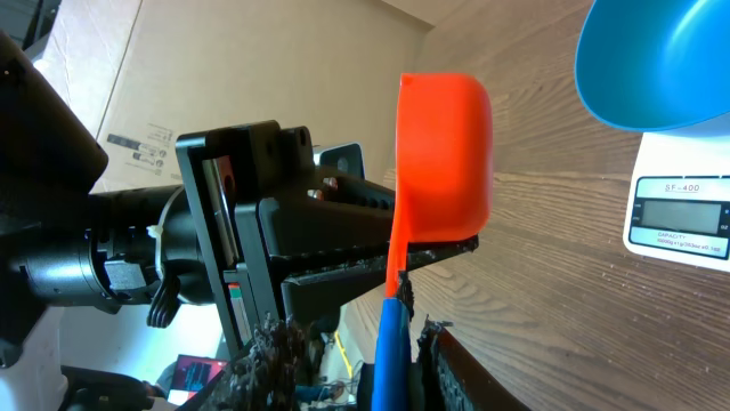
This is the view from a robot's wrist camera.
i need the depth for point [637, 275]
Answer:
30.6cm.
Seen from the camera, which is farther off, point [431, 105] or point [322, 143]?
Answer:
Point [322, 143].
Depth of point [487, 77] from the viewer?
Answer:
62.1cm.
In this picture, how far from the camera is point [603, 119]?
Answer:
25.0cm.
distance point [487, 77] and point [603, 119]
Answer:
40.5cm.
